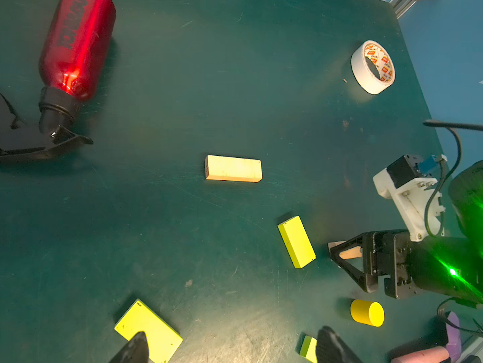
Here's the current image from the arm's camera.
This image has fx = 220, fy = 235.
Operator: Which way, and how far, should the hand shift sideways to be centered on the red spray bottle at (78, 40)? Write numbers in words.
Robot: Fourteen centimetres to the left.
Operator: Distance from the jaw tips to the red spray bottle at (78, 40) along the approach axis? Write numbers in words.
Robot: Twenty centimetres.
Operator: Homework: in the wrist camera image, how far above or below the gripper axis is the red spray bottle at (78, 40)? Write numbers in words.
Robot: Twelve centimetres up.
